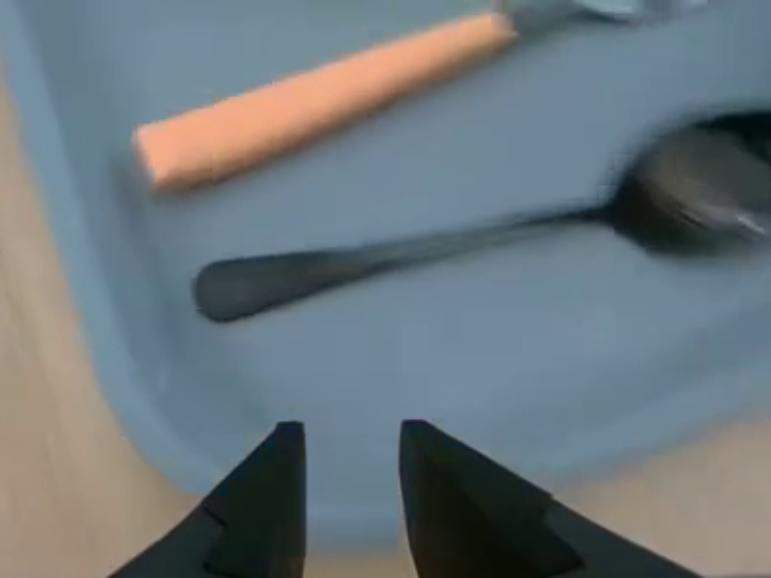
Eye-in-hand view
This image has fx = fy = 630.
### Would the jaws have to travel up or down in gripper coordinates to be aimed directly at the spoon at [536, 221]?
Up

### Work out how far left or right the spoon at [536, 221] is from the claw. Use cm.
Right: 5.5 centimeters

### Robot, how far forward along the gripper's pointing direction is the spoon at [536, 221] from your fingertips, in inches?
Roughly 3.3 inches

